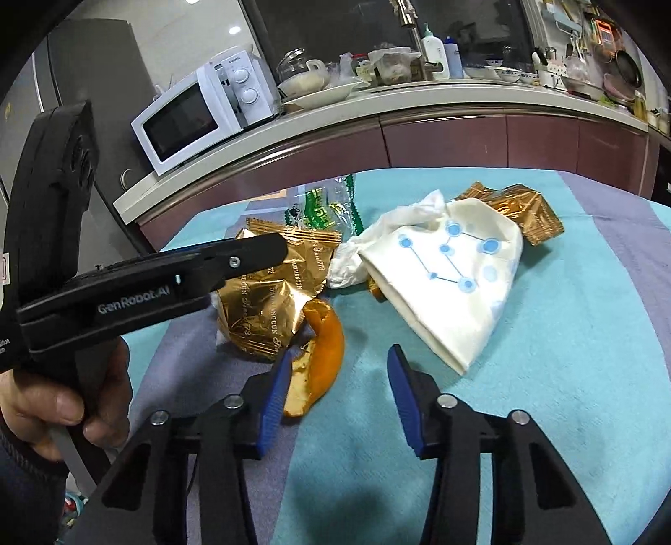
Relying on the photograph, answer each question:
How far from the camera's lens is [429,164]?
1.743 feet

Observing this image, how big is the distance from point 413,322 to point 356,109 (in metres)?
0.50

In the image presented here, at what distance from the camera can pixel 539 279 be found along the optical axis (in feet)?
0.44

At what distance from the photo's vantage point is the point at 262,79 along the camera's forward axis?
0.54m

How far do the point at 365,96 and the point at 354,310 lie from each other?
554 millimetres

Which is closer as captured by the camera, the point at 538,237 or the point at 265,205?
the point at 538,237

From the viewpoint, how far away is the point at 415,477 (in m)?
0.09

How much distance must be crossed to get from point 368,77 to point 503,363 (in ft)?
3.63

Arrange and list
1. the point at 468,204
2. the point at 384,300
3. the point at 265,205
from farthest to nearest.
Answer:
the point at 265,205, the point at 384,300, the point at 468,204

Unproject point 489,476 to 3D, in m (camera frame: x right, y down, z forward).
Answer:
(0.068, 0.083, 0.077)

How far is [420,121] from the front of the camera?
459mm

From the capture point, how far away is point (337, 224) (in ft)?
0.71

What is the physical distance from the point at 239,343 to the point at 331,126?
501 mm

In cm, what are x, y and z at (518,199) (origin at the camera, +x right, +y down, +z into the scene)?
(13.2, -6.7, 14.5)

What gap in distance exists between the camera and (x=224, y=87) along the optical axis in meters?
0.49

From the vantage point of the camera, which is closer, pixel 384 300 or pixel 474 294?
pixel 474 294

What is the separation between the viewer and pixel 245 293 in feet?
0.52

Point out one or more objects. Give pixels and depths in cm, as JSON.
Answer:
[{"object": "orange peel", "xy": [323, 356], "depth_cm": 13.1}, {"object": "crushed paper cup", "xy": [453, 285], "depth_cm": 11.4}]
